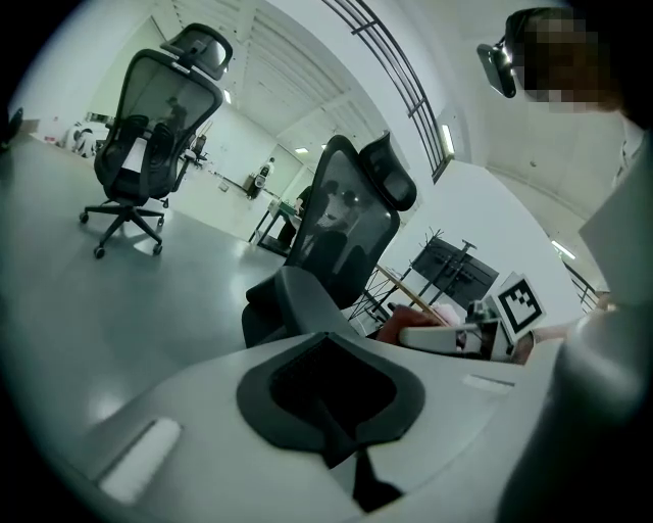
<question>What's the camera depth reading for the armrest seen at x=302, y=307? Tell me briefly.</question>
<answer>Measured from the camera, the armrest seen at x=302, y=307 is 0.16 metres away.</answer>
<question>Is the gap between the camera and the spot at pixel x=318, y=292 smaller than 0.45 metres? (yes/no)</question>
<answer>yes</answer>
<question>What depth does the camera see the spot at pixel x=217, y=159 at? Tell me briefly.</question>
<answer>The spot at pixel x=217, y=159 is at a depth of 4.39 metres.</answer>
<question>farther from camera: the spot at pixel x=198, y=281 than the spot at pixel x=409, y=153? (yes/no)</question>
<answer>no</answer>
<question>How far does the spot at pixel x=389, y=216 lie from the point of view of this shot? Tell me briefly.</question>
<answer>The spot at pixel x=389, y=216 has a depth from the camera of 0.63 metres.</answer>
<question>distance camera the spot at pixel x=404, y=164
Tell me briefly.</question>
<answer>Measured from the camera, the spot at pixel x=404, y=164 is 2.22 metres away.</answer>
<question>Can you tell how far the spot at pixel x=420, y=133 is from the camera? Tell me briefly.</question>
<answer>From the viewpoint of this photo, the spot at pixel x=420, y=133 is 2.07 metres away.</answer>
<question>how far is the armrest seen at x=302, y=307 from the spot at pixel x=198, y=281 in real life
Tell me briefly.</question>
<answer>The distance from the spot at pixel x=198, y=281 to the armrest seen at x=302, y=307 is 1.05 metres.</answer>
